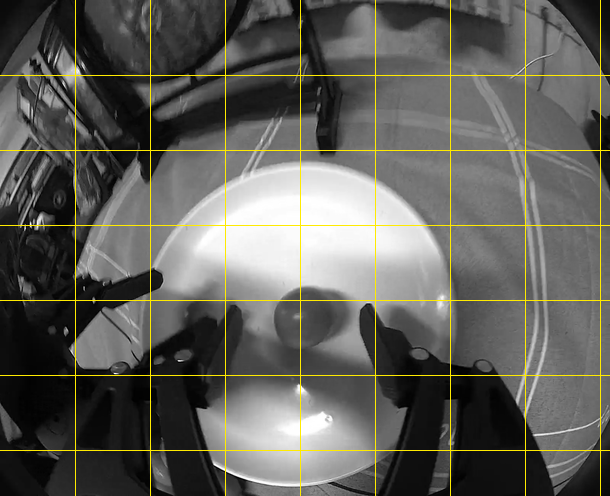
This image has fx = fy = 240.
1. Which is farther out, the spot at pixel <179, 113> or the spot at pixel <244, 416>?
Of the spot at pixel <179, 113> and the spot at pixel <244, 416>, the camera is farther from the spot at pixel <179, 113>.
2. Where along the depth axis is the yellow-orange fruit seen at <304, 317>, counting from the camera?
From the lens, the yellow-orange fruit seen at <304, 317> is about 5.2 inches away.
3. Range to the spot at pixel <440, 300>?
The z-distance from the camera to the spot at pixel <440, 300> is 4.8 inches.
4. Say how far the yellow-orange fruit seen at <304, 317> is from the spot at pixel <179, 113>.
The distance from the yellow-orange fruit seen at <304, 317> to the spot at pixel <179, 113> is 15.1 inches.
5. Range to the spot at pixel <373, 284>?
By my estimate, the spot at pixel <373, 284> is 6.3 inches from the camera.
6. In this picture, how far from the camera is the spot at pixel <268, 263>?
The depth of the spot at pixel <268, 263> is 7.7 inches.
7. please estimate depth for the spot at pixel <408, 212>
The spot at pixel <408, 212> has a depth from the camera of 5.9 inches.
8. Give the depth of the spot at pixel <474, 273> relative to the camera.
The distance from the camera to the spot at pixel <474, 273> is 5.5 inches.
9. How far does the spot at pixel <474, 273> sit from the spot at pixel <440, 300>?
As the crow flies, the spot at pixel <440, 300> to the spot at pixel <474, 273> is 2.0 inches.
